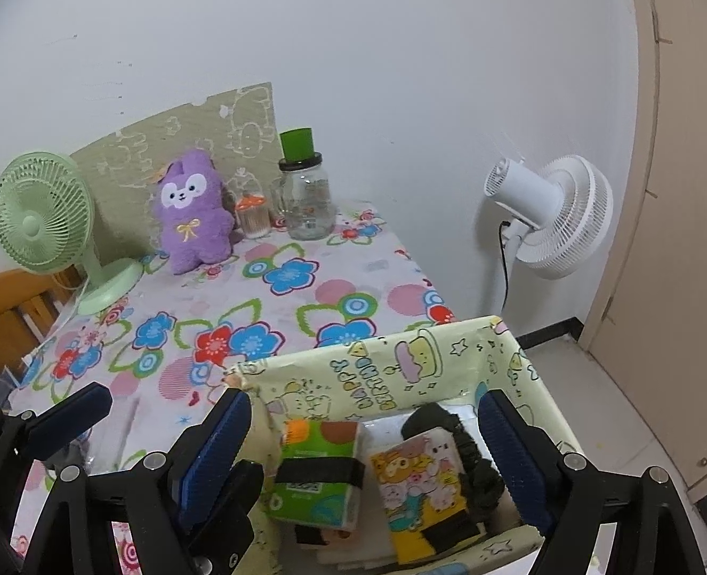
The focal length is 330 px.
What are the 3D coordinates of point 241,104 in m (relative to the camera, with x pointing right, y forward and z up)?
(-0.212, 0.524, 0.346)

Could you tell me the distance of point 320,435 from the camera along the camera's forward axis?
0.198 m

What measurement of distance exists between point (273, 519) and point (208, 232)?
1.520 feet

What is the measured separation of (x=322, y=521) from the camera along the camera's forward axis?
153mm

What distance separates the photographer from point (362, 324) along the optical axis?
37.2 cm

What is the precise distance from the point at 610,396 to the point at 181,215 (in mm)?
1453

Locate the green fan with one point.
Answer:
[47,217]

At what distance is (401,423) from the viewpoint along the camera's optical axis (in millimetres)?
248

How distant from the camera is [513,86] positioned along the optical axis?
59.1 cm

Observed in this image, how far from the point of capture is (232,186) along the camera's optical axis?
60.8 centimetres

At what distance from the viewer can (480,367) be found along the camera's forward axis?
0.234 meters

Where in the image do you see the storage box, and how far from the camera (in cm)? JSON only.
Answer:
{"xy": [383, 366], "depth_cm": 22.1}

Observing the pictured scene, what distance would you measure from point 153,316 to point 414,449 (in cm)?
43.2

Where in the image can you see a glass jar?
(308, 196)

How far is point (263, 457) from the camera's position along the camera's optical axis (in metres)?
0.200

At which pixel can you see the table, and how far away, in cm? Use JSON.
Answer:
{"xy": [313, 281], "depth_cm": 45.4}

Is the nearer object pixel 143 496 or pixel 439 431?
pixel 143 496

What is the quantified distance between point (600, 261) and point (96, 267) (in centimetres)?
146.7

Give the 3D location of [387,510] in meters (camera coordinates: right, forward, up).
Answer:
(0.019, 0.158, -0.128)

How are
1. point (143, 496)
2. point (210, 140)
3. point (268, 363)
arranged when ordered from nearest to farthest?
point (143, 496)
point (268, 363)
point (210, 140)

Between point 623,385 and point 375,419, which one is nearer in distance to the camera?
point 375,419
